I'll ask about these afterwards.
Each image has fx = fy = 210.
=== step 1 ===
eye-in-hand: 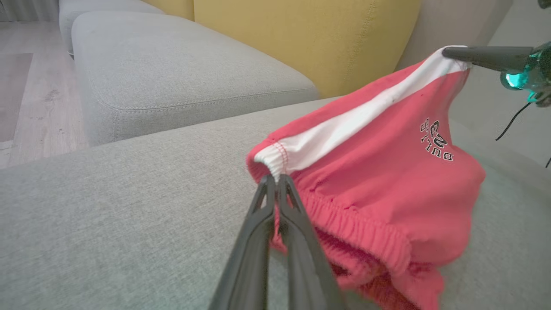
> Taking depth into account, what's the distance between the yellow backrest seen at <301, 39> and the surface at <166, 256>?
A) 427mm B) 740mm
B) 740mm
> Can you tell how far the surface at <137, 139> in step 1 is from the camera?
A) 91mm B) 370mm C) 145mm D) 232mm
D) 232mm
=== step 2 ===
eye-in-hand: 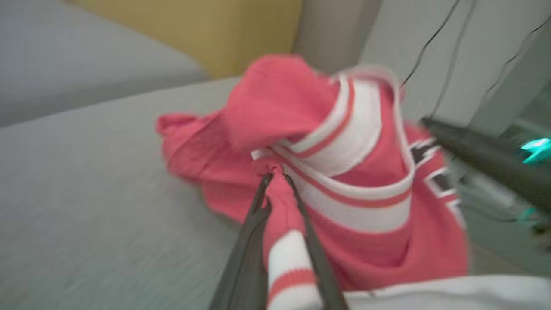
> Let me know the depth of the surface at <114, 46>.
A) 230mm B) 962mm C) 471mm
C) 471mm
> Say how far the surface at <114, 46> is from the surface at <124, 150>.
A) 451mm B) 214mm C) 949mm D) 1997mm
A) 451mm
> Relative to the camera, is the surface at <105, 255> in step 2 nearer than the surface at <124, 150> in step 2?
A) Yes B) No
A) Yes
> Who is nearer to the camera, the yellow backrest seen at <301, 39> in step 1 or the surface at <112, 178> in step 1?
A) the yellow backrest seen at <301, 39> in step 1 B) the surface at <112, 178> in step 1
B) the surface at <112, 178> in step 1
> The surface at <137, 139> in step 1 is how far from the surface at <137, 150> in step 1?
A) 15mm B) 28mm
B) 28mm
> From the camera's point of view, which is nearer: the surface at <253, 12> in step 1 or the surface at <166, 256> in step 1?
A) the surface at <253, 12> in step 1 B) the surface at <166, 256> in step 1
B) the surface at <166, 256> in step 1
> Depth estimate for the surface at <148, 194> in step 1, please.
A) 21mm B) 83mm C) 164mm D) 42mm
C) 164mm
